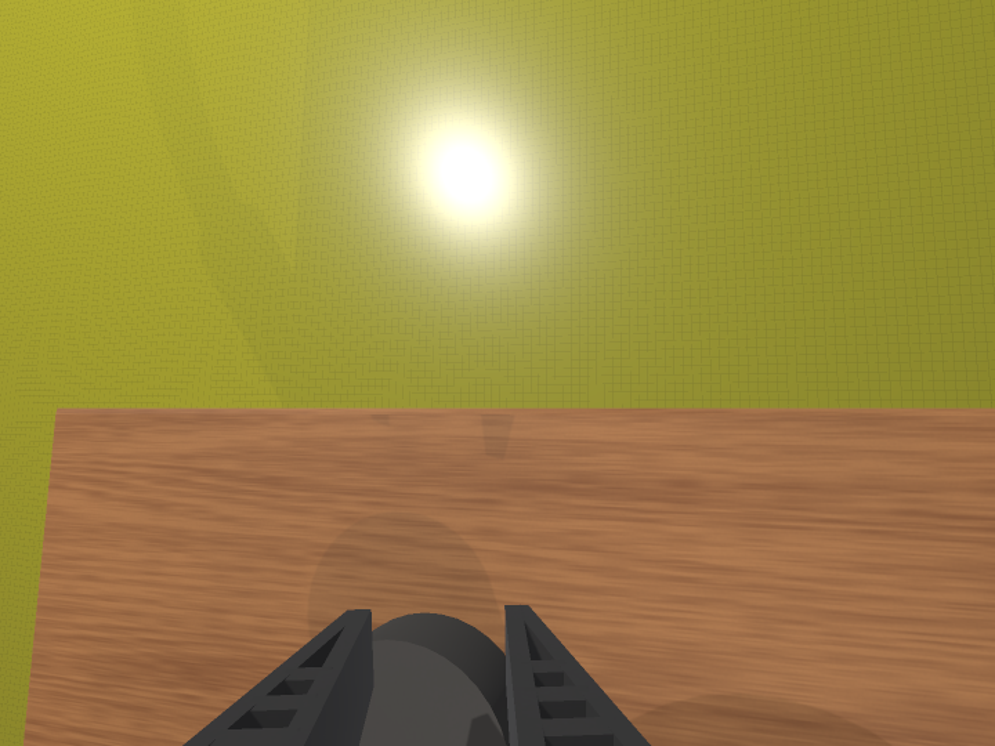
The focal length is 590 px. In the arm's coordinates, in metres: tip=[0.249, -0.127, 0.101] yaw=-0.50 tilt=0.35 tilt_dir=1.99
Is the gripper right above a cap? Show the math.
Cap: at (436, 685)
Going straight down, the gripper lands at: (496, 592)
Gap right in the image ≈ -0.008 m
Gap up in the image ≈ -0.016 m
Image right, in the arm's axes = (cos(yaw), sin(yaw)) = (cos(-0.50), sin(-0.50)) = (0.878, -0.479)
Image up, in the arm's axes = (-sin(yaw), cos(yaw)) = (0.479, 0.878)
Move = gap right * image right + gap up * image up = -0.008 * (0.878, -0.479) + (-0.016) * (0.479, 0.878) = (-0.015, -0.010) m
New position = tip + move = (0.249, -0.127) + (-0.015, -0.010) = (0.234, -0.137) m
Distance to move = sqrt((-0.015)^2 + (-0.010)^2) = 0.018 m
Lined up (within 0.02 m)? 0.018 < 0.02, so yes
